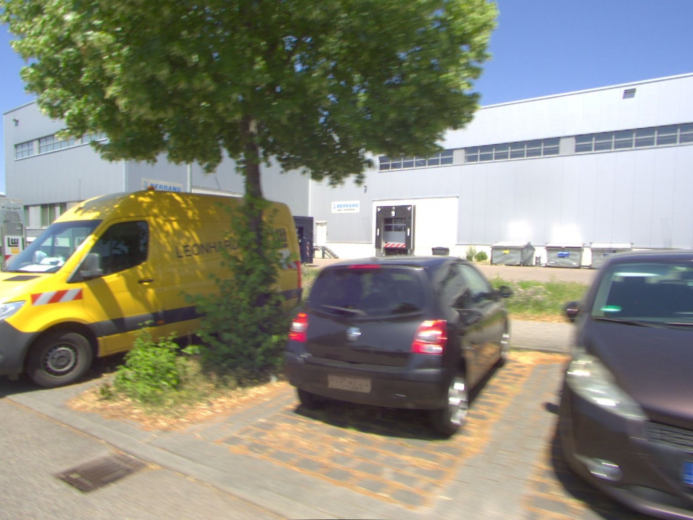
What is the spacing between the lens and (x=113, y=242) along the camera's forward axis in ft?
19.3

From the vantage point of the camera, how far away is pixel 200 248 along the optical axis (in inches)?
278

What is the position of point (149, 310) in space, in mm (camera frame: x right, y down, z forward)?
(-2933, 722, 6246)

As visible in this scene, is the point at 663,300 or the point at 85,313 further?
the point at 85,313

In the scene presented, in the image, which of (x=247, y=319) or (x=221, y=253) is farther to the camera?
(x=221, y=253)

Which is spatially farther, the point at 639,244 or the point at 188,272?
the point at 639,244

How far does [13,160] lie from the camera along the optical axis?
3489 centimetres

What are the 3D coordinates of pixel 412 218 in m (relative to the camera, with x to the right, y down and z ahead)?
(5.35, -3.23, 34.55)

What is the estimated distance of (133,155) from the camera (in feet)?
17.1

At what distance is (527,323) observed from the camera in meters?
8.26

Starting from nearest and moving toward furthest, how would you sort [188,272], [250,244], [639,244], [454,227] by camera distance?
1. [250,244]
2. [188,272]
3. [639,244]
4. [454,227]

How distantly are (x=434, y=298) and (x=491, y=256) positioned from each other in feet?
98.7

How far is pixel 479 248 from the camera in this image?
32302 mm

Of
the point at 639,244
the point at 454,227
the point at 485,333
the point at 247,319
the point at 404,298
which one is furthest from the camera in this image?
the point at 454,227

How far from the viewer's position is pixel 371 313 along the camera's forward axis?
3.52 meters

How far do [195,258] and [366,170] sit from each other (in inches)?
128

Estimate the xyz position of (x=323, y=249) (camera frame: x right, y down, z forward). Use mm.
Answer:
(-2052, -919, 38227)

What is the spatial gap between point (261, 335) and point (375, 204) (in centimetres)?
3185

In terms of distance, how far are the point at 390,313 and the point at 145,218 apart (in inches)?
177

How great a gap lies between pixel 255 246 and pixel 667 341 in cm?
449

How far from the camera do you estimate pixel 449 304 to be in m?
3.71

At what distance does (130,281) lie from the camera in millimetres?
6007

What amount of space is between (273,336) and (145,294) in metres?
2.28
